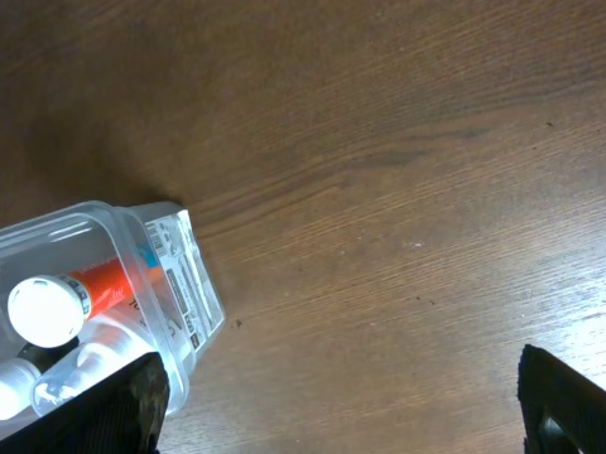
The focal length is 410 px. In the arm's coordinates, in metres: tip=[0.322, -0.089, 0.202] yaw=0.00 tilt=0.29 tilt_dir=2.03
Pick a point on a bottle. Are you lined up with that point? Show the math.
Bottle: at (4, 385)
Going straight down, the gripper lands at: (366, 224)
Offset right in the picture ~ -0.200 m
Offset up in the picture ~ -0.079 m
Picture right, in the arm's axes = (cos(yaw), sin(yaw)) = (cos(0.00), sin(0.00)) = (1.000, 0.000)
Picture up, in the arm's axes = (-sin(yaw), cos(yaw)) = (0.000, 1.000)
Move = offset right * picture right + offset up * picture up = -0.200 * (1.000, 0.000) + (-0.079) * (0.000, 1.000) = (-0.200, -0.079) m
Goal = tip + move = (0.322, -0.089) + (-0.200, -0.079) = (0.122, -0.168) m
Length of the move = sqrt((-0.200)**2 + (-0.079)**2) = 0.215 m
Lined up (within 0.02 m)? 0.215 >= 0.02, so no
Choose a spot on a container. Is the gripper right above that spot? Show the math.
Container: at (54, 245)
Going straight down, the gripper lands at: (366, 224)
Offset right in the picture ~ -0.260 m
Offset up in the picture ~ -0.024 m
Picture right, in the arm's axes = (cos(yaw), sin(yaw)) = (cos(0.00), sin(0.00)) = (1.000, 0.000)
Picture up, in the arm's axes = (-sin(yaw), cos(yaw)) = (0.000, 1.000)
Move = offset right * picture right + offset up * picture up = -0.260 * (1.000, 0.000) + (-0.024) * (0.000, 1.000) = (-0.260, -0.024) m
Goal = tip + move = (0.322, -0.089) + (-0.260, -0.024) = (0.062, -0.113) m
Length of the move = sqrt((-0.260)**2 + (-0.024)**2) = 0.261 m
Lined up (within 0.02 m)? 0.261 >= 0.02, so no
